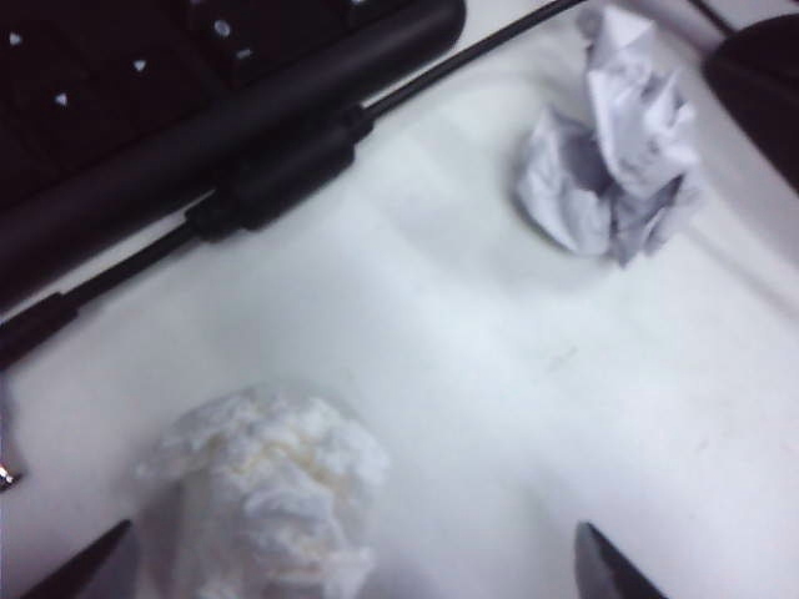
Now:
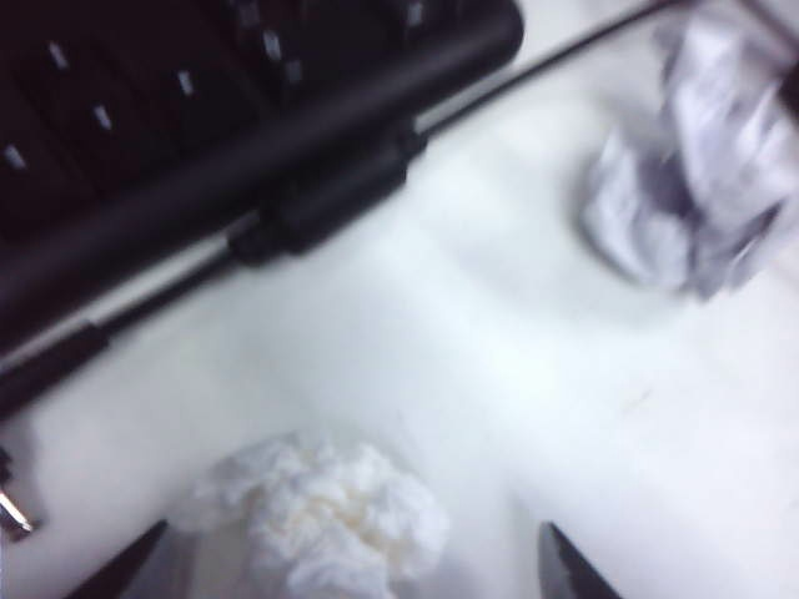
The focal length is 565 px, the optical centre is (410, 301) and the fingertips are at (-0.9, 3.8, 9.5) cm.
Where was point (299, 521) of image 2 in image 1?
[255, 463]
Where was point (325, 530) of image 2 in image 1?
[278, 468]
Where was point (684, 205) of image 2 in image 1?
[606, 179]
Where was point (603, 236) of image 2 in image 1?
[534, 209]
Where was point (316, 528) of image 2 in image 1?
[271, 468]
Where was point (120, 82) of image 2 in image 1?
[78, 67]
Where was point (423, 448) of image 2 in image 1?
[371, 401]
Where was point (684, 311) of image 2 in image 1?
[609, 277]
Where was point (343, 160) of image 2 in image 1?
[294, 139]
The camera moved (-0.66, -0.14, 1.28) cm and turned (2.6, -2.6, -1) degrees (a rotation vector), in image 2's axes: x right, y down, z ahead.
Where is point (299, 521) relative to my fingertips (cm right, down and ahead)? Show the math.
Match in image 1: (255, 463)
Lens distortion: small
With the camera's turn undone = (255, 463) rotated by (-2.6, 2.6, 1) degrees = (277, 487)
Shift in y = 487 − 521 = -34 px
Pixels from centre = 487 − 301 = 186 px
Depth = (focal length × move down − pixels from centre × move ahead) / shift = (565 × (-0.14) − 186 × 1.28) / (-34) = (-79.1 − 238.08) / (-34) = -317.18 / (-34) = 9.3 cm
Right of the camera = (x − centre x) × depth / focal length = (299 − 410) × 9.3 / 565 = -1.8 cm
Down from the camera = (y − centre y) × depth / focal length = (521 − 301) × 9.3 / 565 = 3.6 cm
From the fingertips = (right, down, depth) − fingertips = (-1.8, 3.6, 9.3) − (-0.9, 3.8, 9.5) = (-0.9, -0.2, -0.2) cm
Between the fingers? yes
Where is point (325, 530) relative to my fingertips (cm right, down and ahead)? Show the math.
Match in image 1: (278, 468)
Lens distortion: small
With the camera's turn undone = (278, 468) rotated by (-2.6, 2.6, 1) degrees = (300, 492)
Shift in y = 492 − 530 = -38 px
Pixels from centre = 492 − 301 = 191 px
Depth = (focal length × move down − pixels from centre × move ahead) / shift = (565 × (-0.14) − 191 × 1.28) / (-38) = (-79.1 − 244.48) / (-38) = -323.58 / (-38) = 8.5 cm
Right of the camera = (x − centre x) × depth / focal length = (325 − 410) × 8.5 / 565 = -1.3 cm
Down from the camera = (y − centre y) × depth / focal length = (530 − 301) × 8.5 / 565 = 3.4 cm
From the fingertips = (right, down, depth) − fingertips = (-1.3, 3.4, 8.5) − (-0.9, 3.8, 9.5) = (-0.4, -0.4, -1.0) cm
Between the fingers? yes
